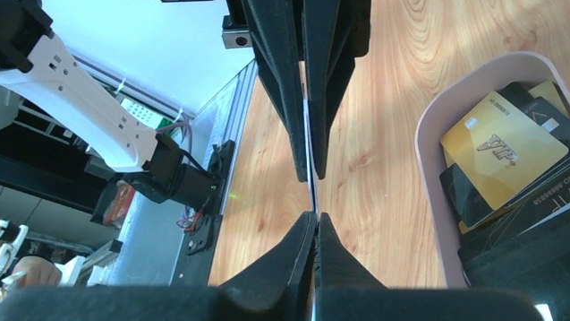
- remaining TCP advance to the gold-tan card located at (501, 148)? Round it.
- 0.09 meters.
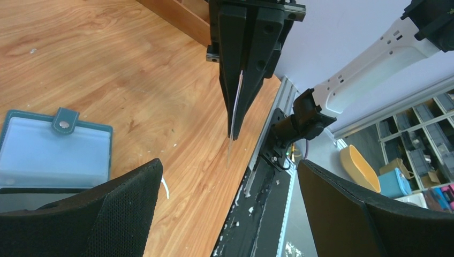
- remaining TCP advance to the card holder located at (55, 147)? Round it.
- 0.06 meters.
